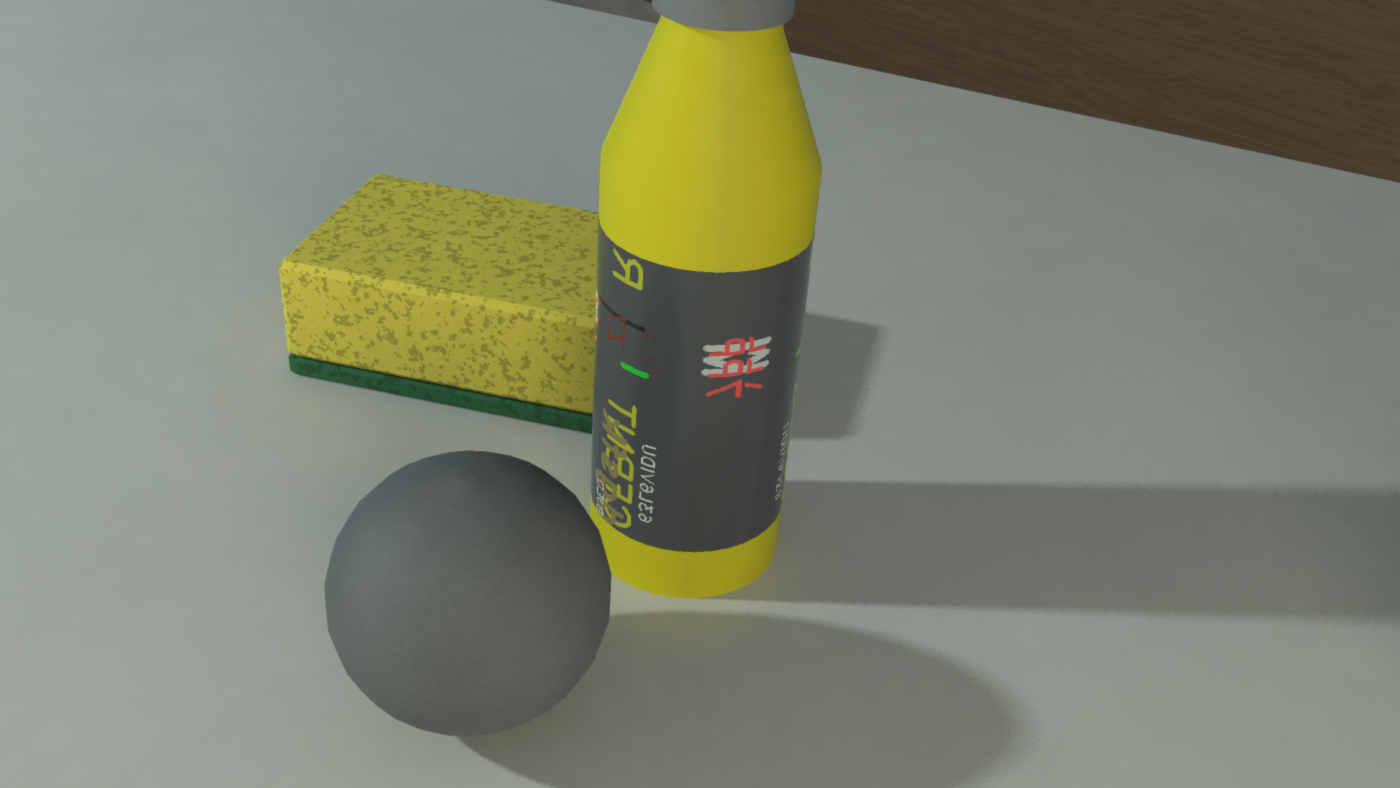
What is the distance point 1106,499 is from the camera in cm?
40.9

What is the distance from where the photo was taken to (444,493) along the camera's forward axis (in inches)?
11.57

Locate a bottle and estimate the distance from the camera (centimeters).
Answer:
(701, 299), 31.5 centimeters

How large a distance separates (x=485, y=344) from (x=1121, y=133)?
1.135 ft

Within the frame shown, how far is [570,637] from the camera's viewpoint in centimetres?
29.6

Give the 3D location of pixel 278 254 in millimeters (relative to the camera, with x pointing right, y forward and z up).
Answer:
(-144, 496, 48)

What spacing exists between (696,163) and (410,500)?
0.09 metres

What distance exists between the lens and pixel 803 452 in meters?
0.42

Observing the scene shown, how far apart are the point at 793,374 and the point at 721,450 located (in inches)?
1.00

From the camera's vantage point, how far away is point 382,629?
0.942 ft

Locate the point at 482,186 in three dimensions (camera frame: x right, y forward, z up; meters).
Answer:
(-0.082, 0.550, 0.079)

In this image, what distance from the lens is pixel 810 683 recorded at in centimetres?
34.1

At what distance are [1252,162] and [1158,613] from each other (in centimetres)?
31.4

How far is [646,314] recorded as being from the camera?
0.32 meters

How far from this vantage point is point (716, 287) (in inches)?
12.36

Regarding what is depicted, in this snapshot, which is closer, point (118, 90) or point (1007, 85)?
point (118, 90)

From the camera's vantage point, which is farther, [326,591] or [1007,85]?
[1007,85]
